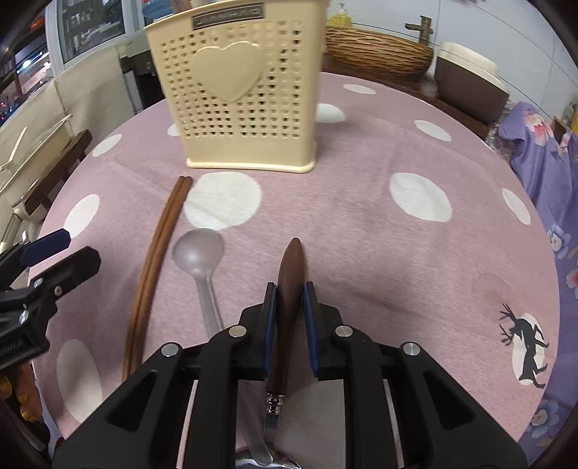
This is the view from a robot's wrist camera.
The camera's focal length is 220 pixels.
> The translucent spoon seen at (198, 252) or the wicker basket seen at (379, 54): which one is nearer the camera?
translucent spoon
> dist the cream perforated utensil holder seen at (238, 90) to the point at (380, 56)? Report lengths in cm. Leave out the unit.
57.4
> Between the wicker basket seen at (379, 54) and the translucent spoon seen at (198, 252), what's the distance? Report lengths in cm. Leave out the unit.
67.0
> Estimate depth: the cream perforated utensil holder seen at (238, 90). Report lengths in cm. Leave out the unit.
13.9
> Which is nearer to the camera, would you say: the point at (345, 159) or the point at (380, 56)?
point at (345, 159)
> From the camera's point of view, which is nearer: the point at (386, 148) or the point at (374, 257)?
point at (374, 257)
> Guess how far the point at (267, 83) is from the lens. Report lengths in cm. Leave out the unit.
13.4
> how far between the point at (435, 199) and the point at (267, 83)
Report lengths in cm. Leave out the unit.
18.1
